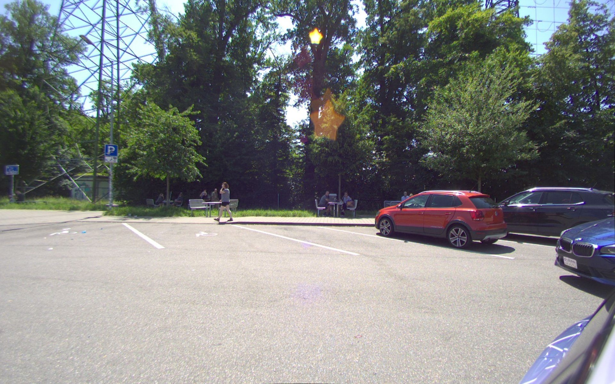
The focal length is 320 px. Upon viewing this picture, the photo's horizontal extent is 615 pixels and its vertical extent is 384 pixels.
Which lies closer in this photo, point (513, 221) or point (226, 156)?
point (513, 221)

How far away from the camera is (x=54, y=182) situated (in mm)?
44885

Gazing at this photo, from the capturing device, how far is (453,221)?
27.6 ft

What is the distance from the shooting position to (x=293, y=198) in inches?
1087

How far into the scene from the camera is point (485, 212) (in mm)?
8043

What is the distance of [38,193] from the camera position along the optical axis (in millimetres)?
42889

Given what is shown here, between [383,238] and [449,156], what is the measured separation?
10.2 meters

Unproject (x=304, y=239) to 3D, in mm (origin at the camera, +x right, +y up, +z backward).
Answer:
(37, -1456, -9407)

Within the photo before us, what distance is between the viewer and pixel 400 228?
9886 millimetres

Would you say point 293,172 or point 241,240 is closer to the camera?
point 241,240

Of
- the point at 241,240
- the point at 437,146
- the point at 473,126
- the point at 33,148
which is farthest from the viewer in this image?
the point at 33,148

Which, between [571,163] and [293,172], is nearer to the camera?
[571,163]

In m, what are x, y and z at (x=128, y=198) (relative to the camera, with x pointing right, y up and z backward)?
(-16.80, -0.98, -30.62)

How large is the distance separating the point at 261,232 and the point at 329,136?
9595 millimetres

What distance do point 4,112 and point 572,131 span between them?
43.0m

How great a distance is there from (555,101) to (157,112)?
24513mm

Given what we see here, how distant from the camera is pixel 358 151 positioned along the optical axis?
58.6ft

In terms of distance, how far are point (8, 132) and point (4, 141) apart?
1997mm

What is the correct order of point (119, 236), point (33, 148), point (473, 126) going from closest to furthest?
point (119, 236) < point (473, 126) < point (33, 148)

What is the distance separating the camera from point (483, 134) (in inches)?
618

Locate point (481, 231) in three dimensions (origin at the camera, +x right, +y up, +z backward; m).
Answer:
(4.44, -1.03, -7.92)

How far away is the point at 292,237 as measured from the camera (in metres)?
9.81

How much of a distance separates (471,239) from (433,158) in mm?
10272
